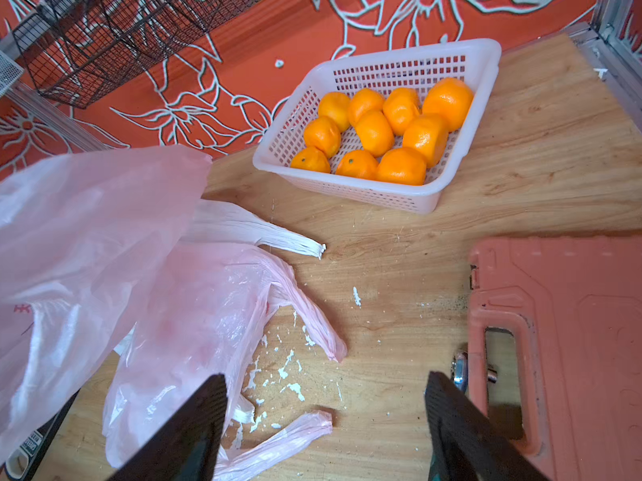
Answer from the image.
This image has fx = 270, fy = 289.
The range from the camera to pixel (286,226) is 525 millimetres.
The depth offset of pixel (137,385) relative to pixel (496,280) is 132 millimetres.
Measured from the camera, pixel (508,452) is 62 millimetres away.
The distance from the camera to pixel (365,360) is 347 millimetres.
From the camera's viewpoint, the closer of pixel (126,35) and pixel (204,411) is pixel (204,411).
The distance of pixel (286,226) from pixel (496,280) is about 359 millimetres.
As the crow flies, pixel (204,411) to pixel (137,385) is 424 millimetres.
